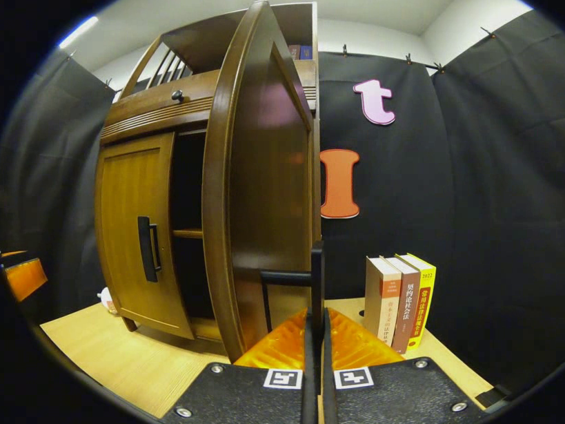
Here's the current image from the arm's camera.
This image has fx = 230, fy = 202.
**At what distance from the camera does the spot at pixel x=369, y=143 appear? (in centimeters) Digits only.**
87.9

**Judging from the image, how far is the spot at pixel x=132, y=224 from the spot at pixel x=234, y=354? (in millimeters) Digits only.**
474

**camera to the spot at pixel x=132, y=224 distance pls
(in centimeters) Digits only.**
44.0

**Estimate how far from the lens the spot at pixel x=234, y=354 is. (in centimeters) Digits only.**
10.6

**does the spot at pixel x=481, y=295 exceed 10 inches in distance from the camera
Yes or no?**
yes

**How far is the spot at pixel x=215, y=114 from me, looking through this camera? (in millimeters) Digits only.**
109

